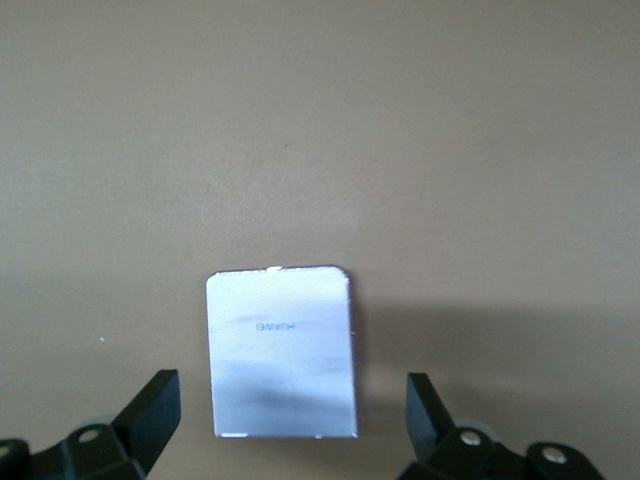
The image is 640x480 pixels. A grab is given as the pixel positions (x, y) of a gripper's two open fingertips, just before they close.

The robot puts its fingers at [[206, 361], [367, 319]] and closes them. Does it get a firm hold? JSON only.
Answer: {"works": true}

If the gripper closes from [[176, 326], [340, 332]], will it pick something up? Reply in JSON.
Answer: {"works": false, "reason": "finger_hits_object"}

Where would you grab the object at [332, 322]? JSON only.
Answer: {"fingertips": [[203, 350], [369, 344]]}

